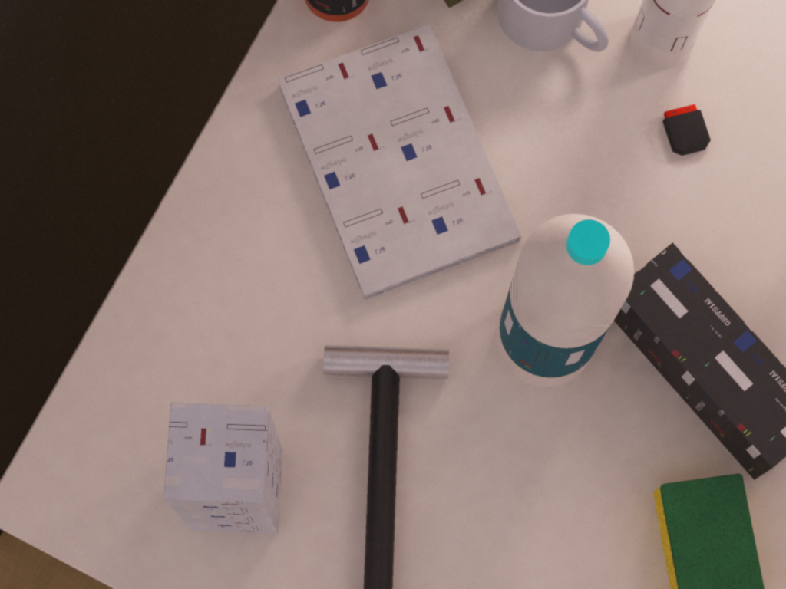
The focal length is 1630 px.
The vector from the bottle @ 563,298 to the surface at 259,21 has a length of 0.99 meters.
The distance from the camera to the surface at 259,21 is 2.09 meters.
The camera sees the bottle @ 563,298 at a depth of 1.21 meters.
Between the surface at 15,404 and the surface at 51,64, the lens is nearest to the surface at 51,64.
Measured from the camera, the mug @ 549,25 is 1.48 meters away.
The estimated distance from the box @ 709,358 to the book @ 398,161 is 0.33 meters.
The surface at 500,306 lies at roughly 1.47 meters from the camera.
